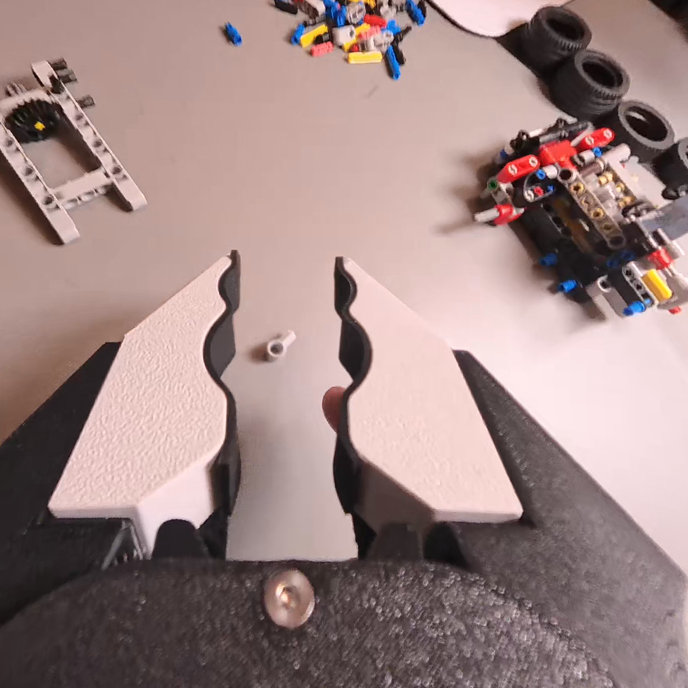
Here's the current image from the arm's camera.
How much distance separates the camera from point [217, 421]? [metres]
Approximately 0.076 metres.
Tell which is farther away: point [224, 592] or point [55, 32].
Point [55, 32].
Point [217, 421] and point [565, 19]: distance? [metres]
Approximately 0.378 metres.
Estimate the distance between the camera and point [228, 6]. [metres]
Approximately 0.240 metres.
Point [565, 19] closer than point [70, 461]? Write 1 for yes and 0 for no.
0
How far is point [450, 365] from where the picture was taken? [metres]
Approximately 0.093 metres.
What's the spatial distance between point [224, 592] and point [55, 32]? [metres]
Approximately 0.286 metres.
How far is point [70, 461] to point [228, 6]? [metres]
Approximately 0.292 metres.
